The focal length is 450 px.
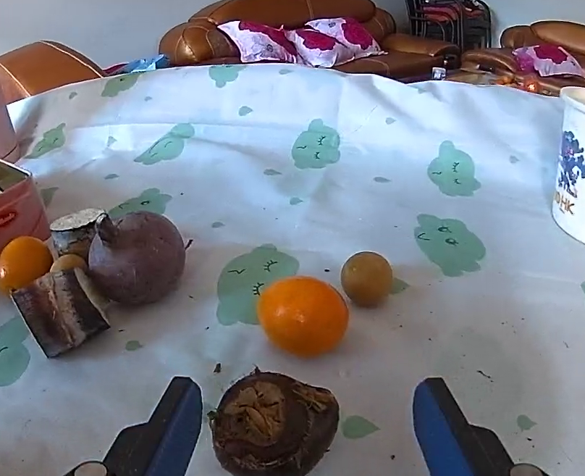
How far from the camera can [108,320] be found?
0.214m

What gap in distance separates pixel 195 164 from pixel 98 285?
0.192 meters

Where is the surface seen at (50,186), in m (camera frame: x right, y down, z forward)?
(-0.221, -0.050, 0.362)

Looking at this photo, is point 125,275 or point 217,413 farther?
point 125,275

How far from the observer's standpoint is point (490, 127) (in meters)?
0.355

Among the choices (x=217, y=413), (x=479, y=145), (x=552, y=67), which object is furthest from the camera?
(x=552, y=67)

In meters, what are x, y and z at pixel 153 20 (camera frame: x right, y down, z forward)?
(-0.883, -1.388, 2.488)

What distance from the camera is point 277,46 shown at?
236.9cm

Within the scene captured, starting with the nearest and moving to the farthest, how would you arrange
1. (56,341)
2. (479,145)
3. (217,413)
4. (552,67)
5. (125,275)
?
(217,413)
(56,341)
(125,275)
(479,145)
(552,67)

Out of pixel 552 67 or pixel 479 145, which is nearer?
pixel 479 145

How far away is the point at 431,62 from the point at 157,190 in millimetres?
3179

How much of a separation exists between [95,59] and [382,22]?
227.8cm

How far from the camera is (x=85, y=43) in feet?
7.399

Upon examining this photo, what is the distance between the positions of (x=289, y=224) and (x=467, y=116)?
20.1 centimetres

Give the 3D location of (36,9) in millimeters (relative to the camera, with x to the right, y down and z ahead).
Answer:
(-1436, -1308, 1961)

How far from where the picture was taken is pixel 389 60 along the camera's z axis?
283.9cm

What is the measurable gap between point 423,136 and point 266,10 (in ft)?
9.095

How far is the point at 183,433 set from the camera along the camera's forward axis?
0.095 metres

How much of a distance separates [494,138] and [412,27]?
405.9cm

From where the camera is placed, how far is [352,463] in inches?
5.71

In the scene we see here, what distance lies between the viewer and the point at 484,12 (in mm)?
3454

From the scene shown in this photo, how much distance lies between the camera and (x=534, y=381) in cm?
16.9

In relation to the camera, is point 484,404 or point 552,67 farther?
point 552,67
